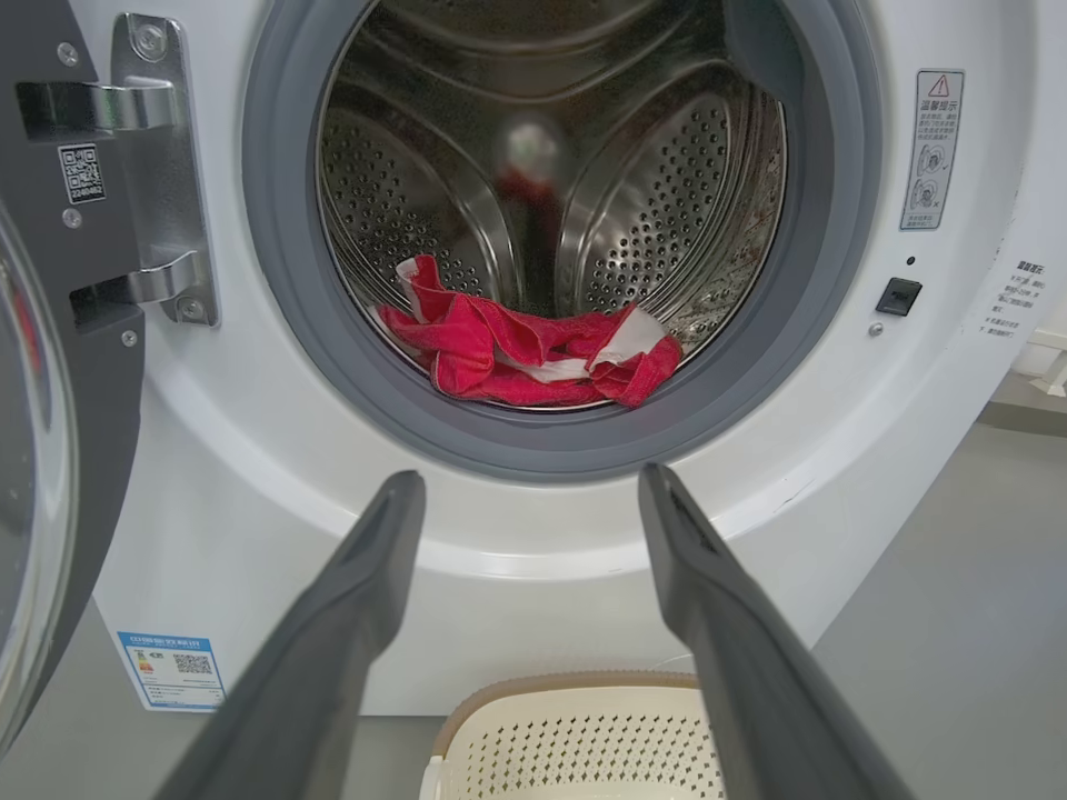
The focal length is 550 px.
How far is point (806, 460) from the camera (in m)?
0.360
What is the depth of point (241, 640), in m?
0.375
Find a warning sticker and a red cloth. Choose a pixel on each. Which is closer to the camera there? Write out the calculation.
Warning sticker: at (940, 81), depth ≈ 24.8 cm
Red cloth: at (510, 357), depth ≈ 38.5 cm
Depths: 24.8 < 38.5
Closer: warning sticker
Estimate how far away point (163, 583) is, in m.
0.337
